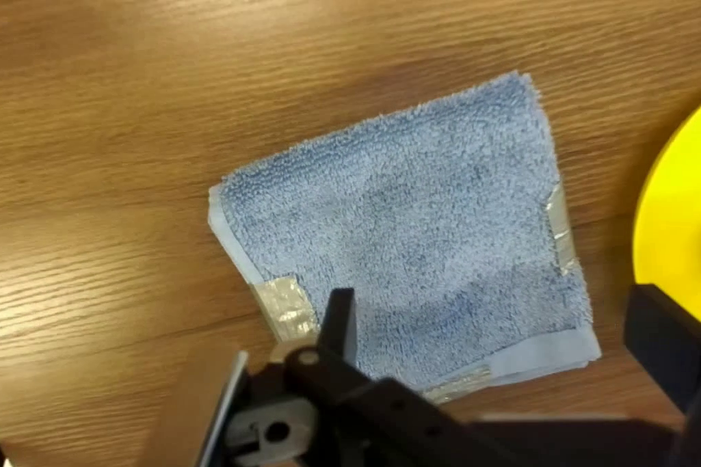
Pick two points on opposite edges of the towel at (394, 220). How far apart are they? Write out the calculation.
Physical size ≈ 15.3 cm
Opposite edges: (362, 121), (447, 381)
Apparent size = sqrt((447 - 362)^2 + (381 - 121)^2) = 274 px
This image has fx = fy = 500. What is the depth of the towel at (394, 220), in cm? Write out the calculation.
Distance = focal length * physical size / apparent size = 500 * 15.3 / 274 = 27.9 cm
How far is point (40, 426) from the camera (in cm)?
30.3
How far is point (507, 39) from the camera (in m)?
0.238
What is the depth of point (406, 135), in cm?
24.1
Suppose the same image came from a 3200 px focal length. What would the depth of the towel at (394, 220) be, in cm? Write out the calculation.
Distance = focal length * physical size / apparent size = 3200 * 15.3 / 274 = 178.7 cm
